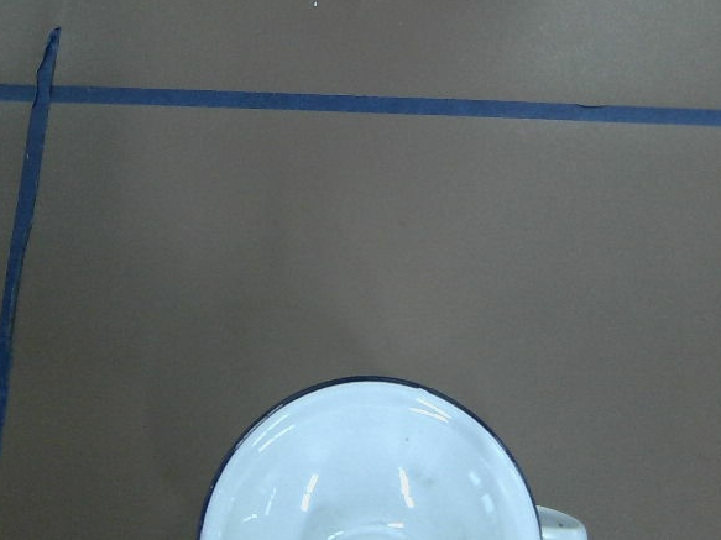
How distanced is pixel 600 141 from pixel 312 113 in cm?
16.0

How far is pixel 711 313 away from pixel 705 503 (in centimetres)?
9.6

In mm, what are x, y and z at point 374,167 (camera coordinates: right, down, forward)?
(7, -56, 315)

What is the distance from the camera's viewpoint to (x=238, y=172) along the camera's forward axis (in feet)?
1.031

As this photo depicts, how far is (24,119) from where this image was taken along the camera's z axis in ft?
1.048

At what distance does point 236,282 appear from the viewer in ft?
0.999

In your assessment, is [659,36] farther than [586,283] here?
Yes

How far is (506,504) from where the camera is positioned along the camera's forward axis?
203 millimetres

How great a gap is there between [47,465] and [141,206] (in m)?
0.141

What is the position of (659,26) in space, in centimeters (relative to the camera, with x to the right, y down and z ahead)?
(17.1, -13.9, 32.8)

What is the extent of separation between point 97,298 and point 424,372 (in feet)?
0.580

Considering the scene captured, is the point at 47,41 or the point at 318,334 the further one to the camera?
the point at 47,41

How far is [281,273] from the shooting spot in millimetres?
305

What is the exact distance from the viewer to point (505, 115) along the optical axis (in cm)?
31.9

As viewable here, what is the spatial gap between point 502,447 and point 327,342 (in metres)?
0.120

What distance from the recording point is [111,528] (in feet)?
0.932

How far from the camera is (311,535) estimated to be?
224mm

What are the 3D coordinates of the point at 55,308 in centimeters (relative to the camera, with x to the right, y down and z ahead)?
(-16.1, 2.0, 30.2)

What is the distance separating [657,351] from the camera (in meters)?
0.298

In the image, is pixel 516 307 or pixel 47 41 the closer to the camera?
pixel 516 307

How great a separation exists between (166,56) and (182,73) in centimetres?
1.4
